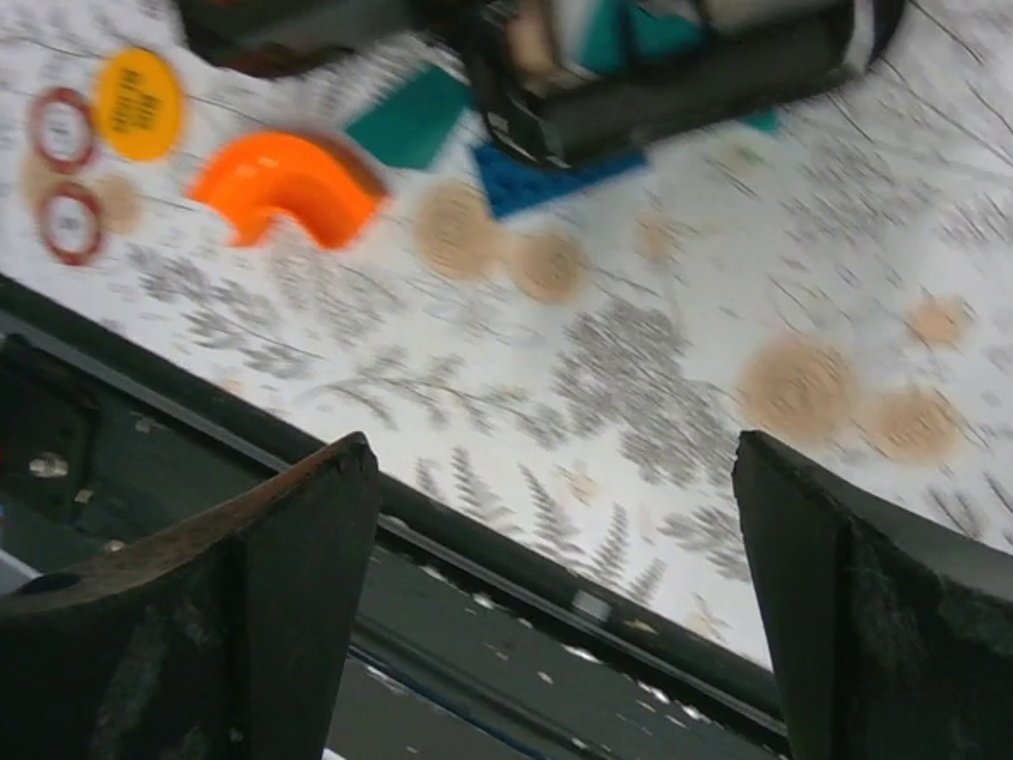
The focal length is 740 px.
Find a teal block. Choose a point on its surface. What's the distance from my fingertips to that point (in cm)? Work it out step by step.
Where the fingertips would meet: at (555, 448), depth ≈ 14.9 cm
Teal block: at (404, 127), depth ≈ 27.6 cm
Ahead = object depth - fingertip depth = 27.6 - 14.9 = 12.7 cm
Right of the fingertips ≈ -5.7 cm
Down from the fingertips ≈ -10.4 cm
Straight-line distance = sqrt(ahead^2 + right^2 + down^2) = sqrt(12.7^2 + (-5.7)^2 + (-10.4)^2) = 17.4 cm
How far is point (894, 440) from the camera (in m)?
0.267
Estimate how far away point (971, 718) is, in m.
0.065
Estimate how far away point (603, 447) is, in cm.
30.0
